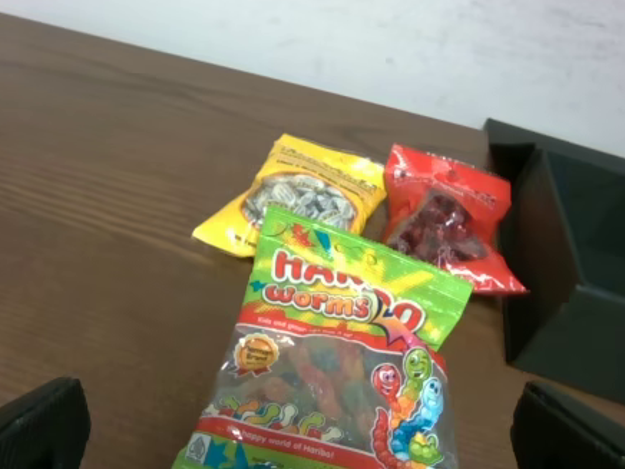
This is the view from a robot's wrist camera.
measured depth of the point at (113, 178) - 38.1 centimetres
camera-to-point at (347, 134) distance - 52.2 centimetres
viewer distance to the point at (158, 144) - 43.5 centimetres
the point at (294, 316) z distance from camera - 28.2 centimetres
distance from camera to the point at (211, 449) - 21.2 centimetres
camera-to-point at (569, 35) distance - 56.1 centimetres
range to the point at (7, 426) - 6.9 centimetres
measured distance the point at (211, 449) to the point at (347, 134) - 38.5 centimetres
